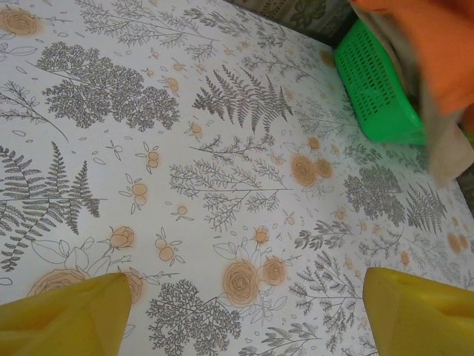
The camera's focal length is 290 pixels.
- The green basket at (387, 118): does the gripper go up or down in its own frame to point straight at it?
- Down.
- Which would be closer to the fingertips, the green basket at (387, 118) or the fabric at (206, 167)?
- The fabric.
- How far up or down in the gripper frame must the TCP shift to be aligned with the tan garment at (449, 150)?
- Down: 2.6 in.
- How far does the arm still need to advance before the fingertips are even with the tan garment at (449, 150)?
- 12.1 in.
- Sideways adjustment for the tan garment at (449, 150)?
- Right: 11.4 in.
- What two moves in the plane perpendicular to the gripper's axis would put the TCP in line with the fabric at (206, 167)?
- Left: 1.5 in; down: 1.9 in.
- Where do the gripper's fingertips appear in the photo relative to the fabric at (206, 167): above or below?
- Below.
